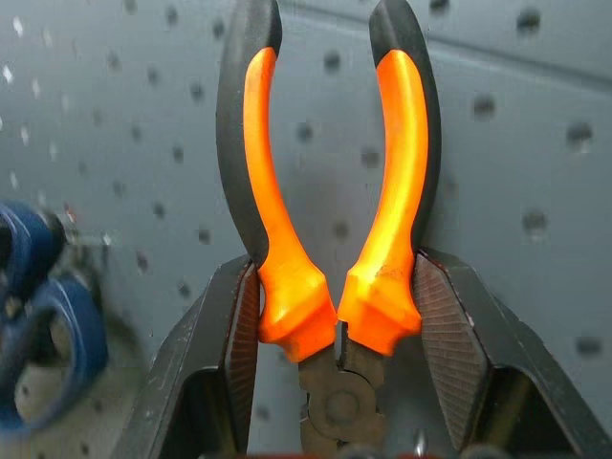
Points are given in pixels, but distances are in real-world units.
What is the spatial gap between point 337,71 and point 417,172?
0.054 m

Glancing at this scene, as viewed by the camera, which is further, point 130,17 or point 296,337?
point 130,17

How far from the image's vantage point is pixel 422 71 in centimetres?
8.7

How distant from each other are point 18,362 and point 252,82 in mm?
138

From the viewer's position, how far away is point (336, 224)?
0.123 metres

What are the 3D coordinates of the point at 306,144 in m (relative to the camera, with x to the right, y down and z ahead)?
(0.002, -0.029, 0.126)

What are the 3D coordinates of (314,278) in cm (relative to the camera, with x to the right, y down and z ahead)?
(0.3, 1.2, 8.9)

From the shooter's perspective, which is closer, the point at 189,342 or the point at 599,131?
the point at 189,342

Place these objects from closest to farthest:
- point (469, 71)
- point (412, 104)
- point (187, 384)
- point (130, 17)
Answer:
point (187, 384) < point (412, 104) < point (469, 71) < point (130, 17)

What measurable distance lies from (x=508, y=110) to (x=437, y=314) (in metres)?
0.063

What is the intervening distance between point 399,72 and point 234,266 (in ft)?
0.194

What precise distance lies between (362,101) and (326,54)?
21 mm

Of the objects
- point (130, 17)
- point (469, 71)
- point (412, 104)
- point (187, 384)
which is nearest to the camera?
point (187, 384)

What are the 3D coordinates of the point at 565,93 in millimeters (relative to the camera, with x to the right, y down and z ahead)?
(70, -37, 99)

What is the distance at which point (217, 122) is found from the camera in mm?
85

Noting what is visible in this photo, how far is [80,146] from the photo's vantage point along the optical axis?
0.161 meters

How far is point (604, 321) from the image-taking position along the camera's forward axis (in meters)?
0.098

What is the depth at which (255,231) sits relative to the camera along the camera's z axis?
87 millimetres

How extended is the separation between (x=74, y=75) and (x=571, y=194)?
193 mm

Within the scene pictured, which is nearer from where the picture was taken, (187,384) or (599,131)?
(187,384)

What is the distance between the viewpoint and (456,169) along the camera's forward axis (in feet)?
0.359

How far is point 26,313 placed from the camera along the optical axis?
13.9cm

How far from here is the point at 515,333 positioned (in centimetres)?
6.6
